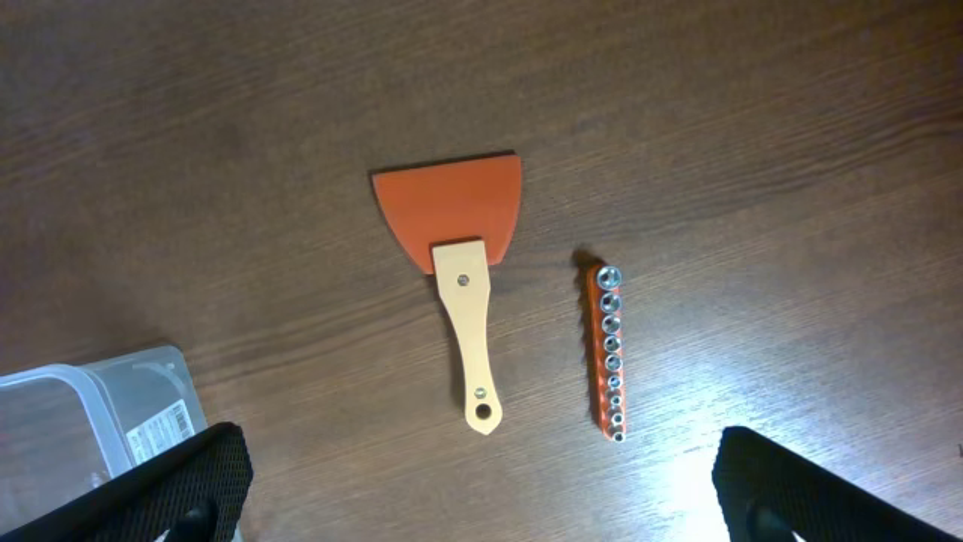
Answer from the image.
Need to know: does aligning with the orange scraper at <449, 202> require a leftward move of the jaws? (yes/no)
yes

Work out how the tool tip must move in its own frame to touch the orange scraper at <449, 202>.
left: 2.0 cm / down: 2.3 cm / forward: 24.0 cm

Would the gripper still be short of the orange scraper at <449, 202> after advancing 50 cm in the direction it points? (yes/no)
no

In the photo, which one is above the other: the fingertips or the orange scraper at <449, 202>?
the orange scraper at <449, 202>

